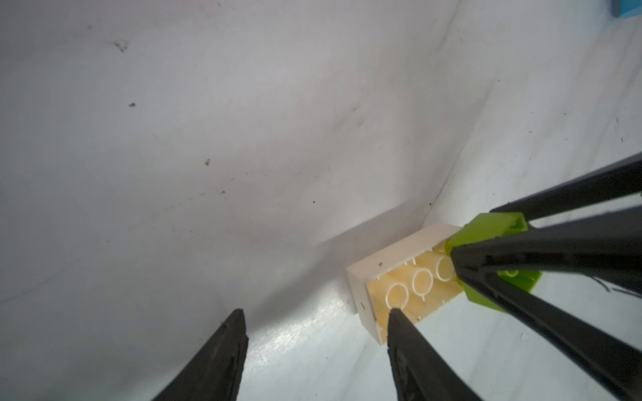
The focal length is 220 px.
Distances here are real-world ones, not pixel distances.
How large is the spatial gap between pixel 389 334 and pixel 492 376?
0.13m

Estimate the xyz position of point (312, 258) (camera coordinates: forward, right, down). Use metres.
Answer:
(0.114, -0.003, 0.030)

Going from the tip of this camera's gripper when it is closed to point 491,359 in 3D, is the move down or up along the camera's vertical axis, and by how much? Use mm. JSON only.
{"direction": "down", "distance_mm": 56}

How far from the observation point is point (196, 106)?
95 millimetres

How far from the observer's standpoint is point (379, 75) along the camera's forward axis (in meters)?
0.12

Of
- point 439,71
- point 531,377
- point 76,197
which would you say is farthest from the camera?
point 531,377

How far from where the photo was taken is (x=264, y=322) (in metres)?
0.11

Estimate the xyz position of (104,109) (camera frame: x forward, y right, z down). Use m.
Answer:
(0.086, -0.082, -0.031)

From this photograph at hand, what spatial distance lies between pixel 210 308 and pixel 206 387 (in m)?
0.04

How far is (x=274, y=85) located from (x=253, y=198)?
0.05 m

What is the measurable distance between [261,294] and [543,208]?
13.4cm

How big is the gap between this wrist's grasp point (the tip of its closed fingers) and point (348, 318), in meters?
0.03

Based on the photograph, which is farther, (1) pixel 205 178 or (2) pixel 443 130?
(2) pixel 443 130

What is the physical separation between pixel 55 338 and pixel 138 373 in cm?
3.2

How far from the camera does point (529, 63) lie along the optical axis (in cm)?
15.9

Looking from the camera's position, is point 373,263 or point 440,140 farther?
point 440,140

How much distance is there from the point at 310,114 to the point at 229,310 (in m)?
0.10

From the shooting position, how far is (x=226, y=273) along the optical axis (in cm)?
10.2

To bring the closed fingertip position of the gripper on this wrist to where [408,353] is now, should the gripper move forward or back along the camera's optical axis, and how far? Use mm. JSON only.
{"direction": "back", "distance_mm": 20}

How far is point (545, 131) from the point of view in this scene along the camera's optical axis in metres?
0.17

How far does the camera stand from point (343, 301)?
0.397 feet

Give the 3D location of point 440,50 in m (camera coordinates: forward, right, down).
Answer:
(0.134, 0.073, -0.081)

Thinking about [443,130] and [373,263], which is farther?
[443,130]

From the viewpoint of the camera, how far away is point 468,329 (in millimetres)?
149

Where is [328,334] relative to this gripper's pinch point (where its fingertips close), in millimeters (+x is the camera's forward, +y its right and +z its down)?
(24, 5, 18)

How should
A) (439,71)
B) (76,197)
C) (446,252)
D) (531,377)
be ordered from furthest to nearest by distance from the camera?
(531,377) → (439,71) → (446,252) → (76,197)

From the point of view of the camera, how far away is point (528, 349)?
0.17 meters
